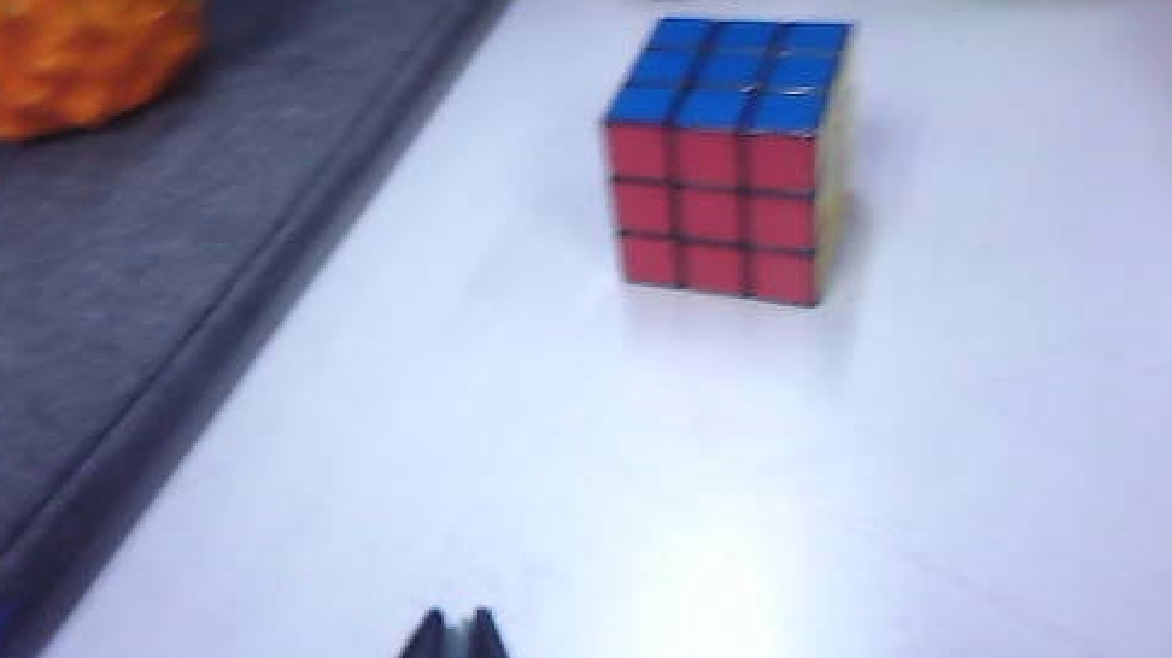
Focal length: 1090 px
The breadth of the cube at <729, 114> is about 6 cm.
